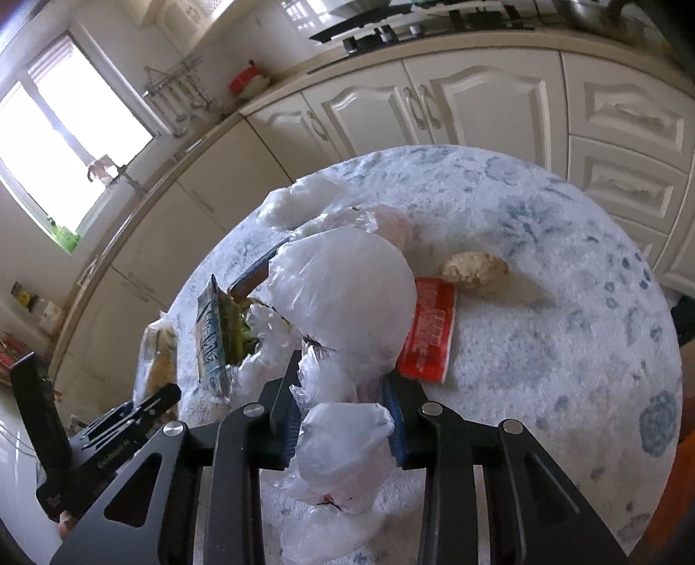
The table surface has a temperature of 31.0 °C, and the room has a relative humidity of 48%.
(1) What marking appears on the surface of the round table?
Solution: The pale table surface bears scattered blue-grey floral motifs and blotches.
(2) How far are the red packet at x=429, y=332 and the blue-and-white patterned cloth at x=544, y=306 from each other in millimetres?
Solution: Close to 79mm.
(3) Compare the red packet at x=429, y=332 with the surface at x=561, y=377: which one is closer to the camera?
Solution: That would be the surface at x=561, y=377.
(4) I'd like the distance from the camera to the surface at x=306, y=445. Report lengths in millimetres.
Solution: 77mm from the camera.
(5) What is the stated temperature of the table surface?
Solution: 31.0 °C
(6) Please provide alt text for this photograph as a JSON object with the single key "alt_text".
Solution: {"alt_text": "A black gripper holds crumpled translucent plastic above a round table in a kitchen with pale cabinets."}
(7) How much depth separates the white plastic bag at x=345, y=288 from the blue-and-white patterned cloth at x=544, y=306 in millimetres?
Solution: The gap is 45mm.
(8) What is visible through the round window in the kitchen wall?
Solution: The window is rectangular, not round; mostly bright light is visible.
